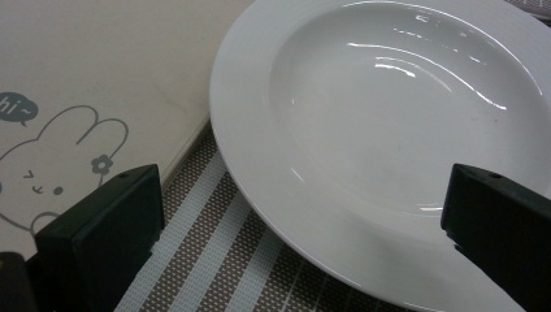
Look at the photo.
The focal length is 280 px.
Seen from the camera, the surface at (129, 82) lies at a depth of 7.0 in.
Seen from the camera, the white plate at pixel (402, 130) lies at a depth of 6.6 in.
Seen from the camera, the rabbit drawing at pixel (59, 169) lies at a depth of 5.8 in.
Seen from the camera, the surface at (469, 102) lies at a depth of 7.0 in.
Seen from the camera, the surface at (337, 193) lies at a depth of 5.7 in.
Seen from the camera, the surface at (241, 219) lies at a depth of 5.7 in.
